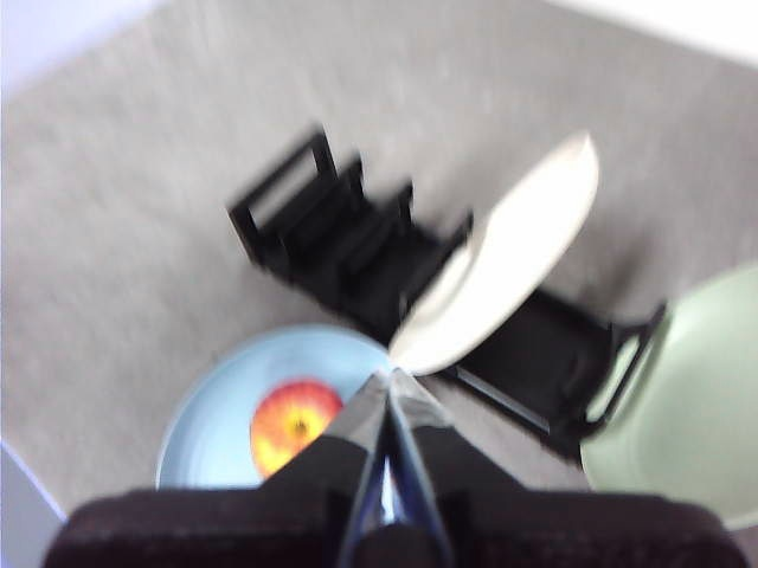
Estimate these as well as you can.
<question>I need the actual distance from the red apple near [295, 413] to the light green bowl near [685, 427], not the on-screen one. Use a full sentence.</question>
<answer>The red apple near [295, 413] and the light green bowl near [685, 427] are 251 millimeters apart.</answer>
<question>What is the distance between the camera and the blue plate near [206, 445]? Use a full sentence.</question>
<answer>The blue plate near [206, 445] has a depth from the camera of 402 millimeters.</answer>
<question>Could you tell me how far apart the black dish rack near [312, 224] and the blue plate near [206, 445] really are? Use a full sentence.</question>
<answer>distance from the black dish rack near [312, 224] to the blue plate near [206, 445] is roughly 199 millimeters</answer>
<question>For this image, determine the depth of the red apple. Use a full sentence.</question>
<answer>The camera is separated from the red apple by 357 millimeters.</answer>
